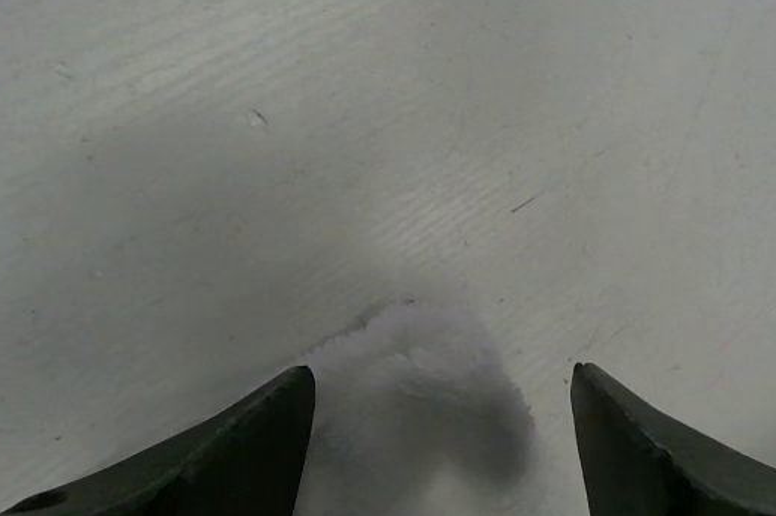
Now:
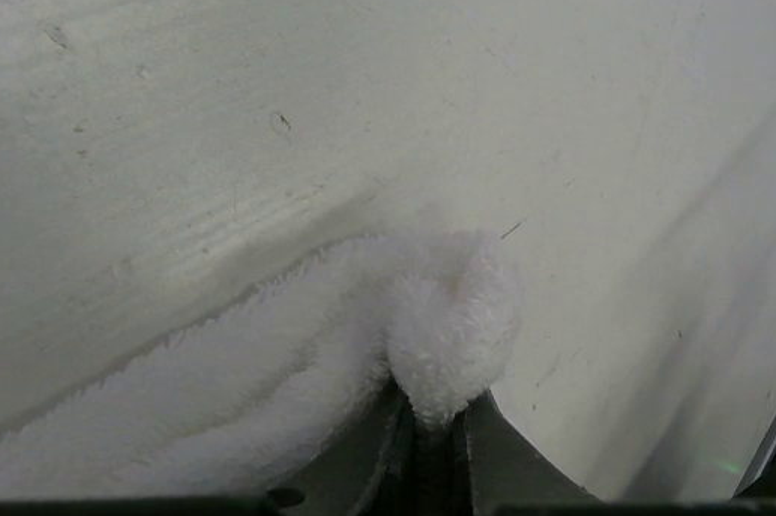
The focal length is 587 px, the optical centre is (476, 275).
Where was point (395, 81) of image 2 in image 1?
[373, 69]
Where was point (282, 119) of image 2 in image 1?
[259, 115]
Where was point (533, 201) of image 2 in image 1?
[552, 173]
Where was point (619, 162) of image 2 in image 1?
[673, 125]
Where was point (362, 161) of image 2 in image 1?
[343, 146]
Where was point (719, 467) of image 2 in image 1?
out of view
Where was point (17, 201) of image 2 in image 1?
[45, 197]
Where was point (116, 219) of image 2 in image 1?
[121, 207]
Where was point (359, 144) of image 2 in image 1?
[338, 131]
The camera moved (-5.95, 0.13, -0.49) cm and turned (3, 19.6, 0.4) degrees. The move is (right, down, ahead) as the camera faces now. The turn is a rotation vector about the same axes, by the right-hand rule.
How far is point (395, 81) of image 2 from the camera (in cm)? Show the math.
In image 1: (373, 69)
Lens distortion: small
Corrected for the turn = (373, 69) rotated by (-3, -19.6, -0.4) degrees = (146, 80)
Disparity in x = 146 - 395 = -249 px
Pixels from centre = 146 - 476 = -330 px
Depth = (focal length · move right - pixels from centre · move ahead) / disparity = (587 · (-5.95) - (-330) · (-0.49)) / (-249) = (-3492.65 - 161.7) / (-249) = -3654.35 / (-249) = 14.7 cm
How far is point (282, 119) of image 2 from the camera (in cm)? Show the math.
In image 1: (259, 115)
Lens distortion: small
Corrected for the turn = (259, 115) rotated by (-3, -19.6, -0.4) degrees = (-10, 119)
Disparity in x = -10 - 282 = -292 px
Pixels from centre = -10 - 476 = -486 px
Depth = (focal length · move right - pixels from centre · move ahead) / disparity = (587 · (-5.95) - (-486) · (-0.49)) / (-292) = (-3492.65 - 238.14) / (-292) = -3730.79 / (-292) = 12.8 cm
